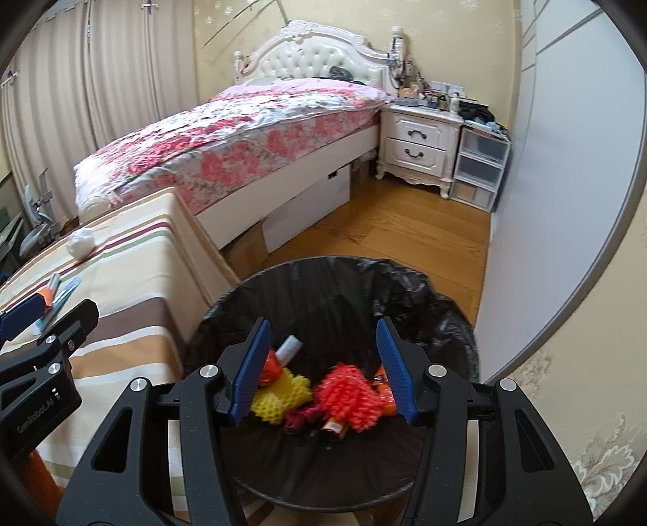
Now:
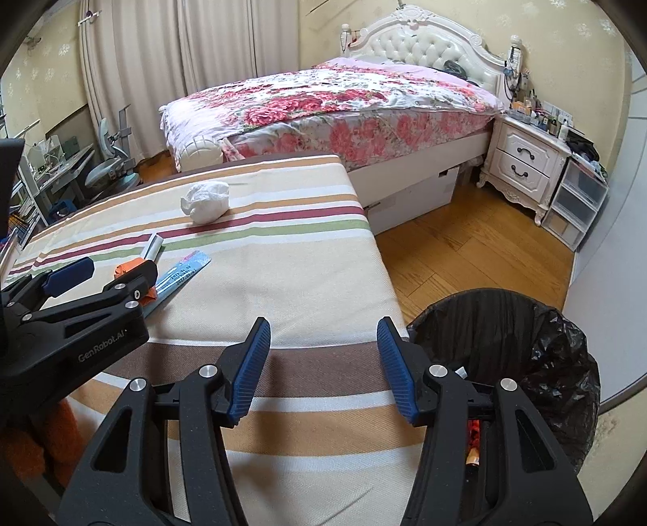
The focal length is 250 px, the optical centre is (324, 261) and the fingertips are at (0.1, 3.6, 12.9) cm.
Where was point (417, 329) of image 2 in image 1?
[222, 304]
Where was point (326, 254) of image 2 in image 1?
[133, 258]
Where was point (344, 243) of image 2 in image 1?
[146, 248]
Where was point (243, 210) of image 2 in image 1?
[102, 244]
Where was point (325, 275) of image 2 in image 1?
[129, 271]
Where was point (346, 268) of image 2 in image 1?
[140, 263]
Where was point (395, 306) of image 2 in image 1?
[160, 279]
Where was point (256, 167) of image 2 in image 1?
[117, 212]
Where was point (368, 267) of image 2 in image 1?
[152, 259]
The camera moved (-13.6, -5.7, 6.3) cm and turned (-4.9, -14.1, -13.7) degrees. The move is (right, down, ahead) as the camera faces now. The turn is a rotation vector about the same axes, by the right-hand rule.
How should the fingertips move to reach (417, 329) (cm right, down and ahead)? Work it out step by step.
Same point in image 1: (222, 304)
Lens distortion: too large to triangulate
Depth ≈ 21.3 cm
Right of the camera ≈ 8.6 cm
Down from the camera ≈ 6.2 cm
From the fingertips = (right, down, depth) − fingertips = (8.6, 6.2, 21.3) − (0.1, 3.6, 12.9) = (8.5, 2.6, 8.4) cm
Would the fingertips close on that exact spot? no
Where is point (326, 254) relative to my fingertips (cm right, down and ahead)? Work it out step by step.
Same point in image 1: (133, 258)
Lens distortion: too large to triangulate
Depth ≈ 17.9 cm
Right of the camera = (x − centre x) × depth ÷ focal length = (326 − 324) × 17.9 ÷ 250 = 0.1 cm
Down from the camera = (y − centre y) × depth ÷ focal length = (254 − 261) × 17.9 ÷ 250 = -0.5 cm
From the fingertips = (right, down, depth) − fingertips = (0.1, -0.5, 17.9) − (0.1, 3.6, 12.9) = (0.0, -4.1, 5.0) cm
Would the fingertips close on that exact spot? no
